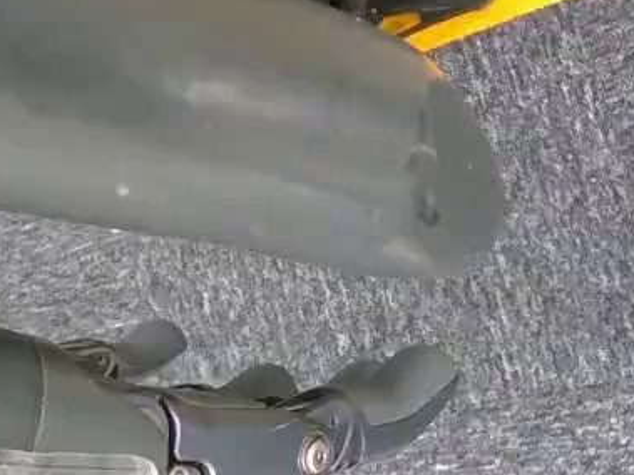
As far as I can tell, pixel [633, 153] is 66.8 cm from the camera.
From where the picture was taken, pixel [506, 308] is about 72.3 cm away.
Going straight from pixel [601, 87] to pixel [442, 19] covers 16.3 cm.
